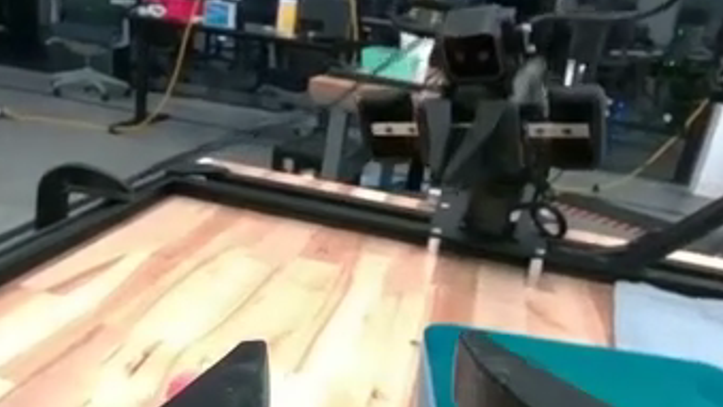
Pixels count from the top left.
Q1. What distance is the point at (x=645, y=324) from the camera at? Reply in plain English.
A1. The range from the camera to the point at (x=645, y=324) is 25.2 in.

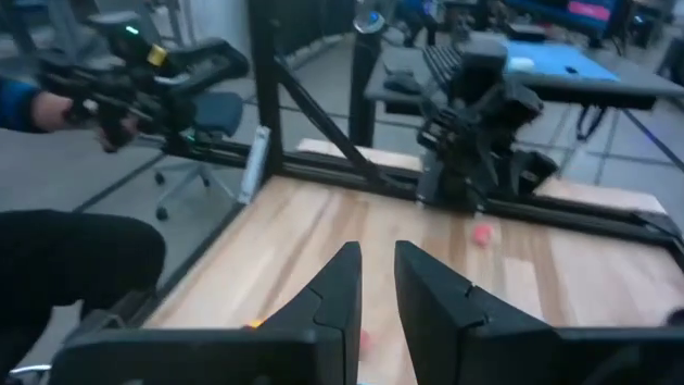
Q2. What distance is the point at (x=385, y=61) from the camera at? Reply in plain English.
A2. The range from the camera to the point at (x=385, y=61) is 46.9 in.

